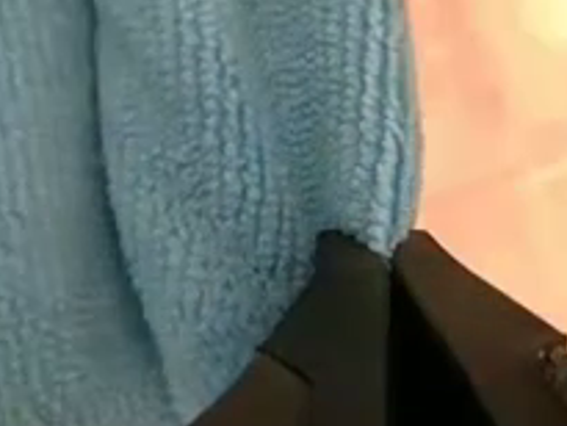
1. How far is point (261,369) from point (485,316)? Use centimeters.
2.3 cm
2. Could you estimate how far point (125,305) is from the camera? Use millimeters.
131 mm
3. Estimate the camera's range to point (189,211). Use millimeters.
116 mm
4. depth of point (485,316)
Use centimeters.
8.3 cm
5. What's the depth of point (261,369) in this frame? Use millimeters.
73 mm
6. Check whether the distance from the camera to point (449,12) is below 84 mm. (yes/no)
no
